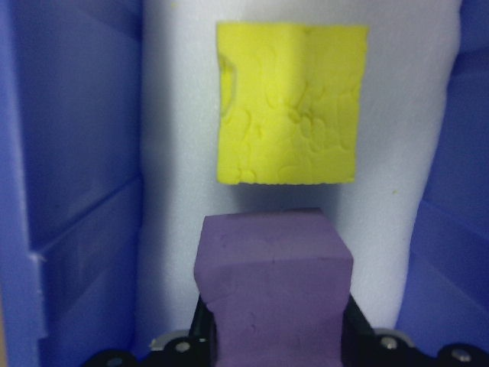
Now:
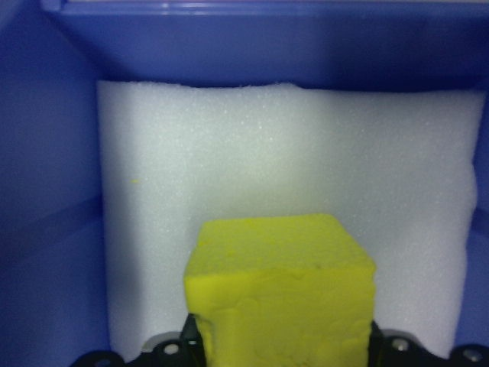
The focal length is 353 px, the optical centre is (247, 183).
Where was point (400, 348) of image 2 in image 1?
on the gripper
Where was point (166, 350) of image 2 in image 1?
on the gripper
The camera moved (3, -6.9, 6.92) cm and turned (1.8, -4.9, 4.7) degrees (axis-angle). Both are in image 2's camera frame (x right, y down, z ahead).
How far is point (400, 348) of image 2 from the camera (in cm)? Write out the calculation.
Same point in image 1: it moves with the camera, so can't triangulate
Depth ~ 11.9 cm
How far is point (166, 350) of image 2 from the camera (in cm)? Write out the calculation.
Same point in image 1: it moves with the camera, so can't triangulate
Depth ~ 11.9 cm
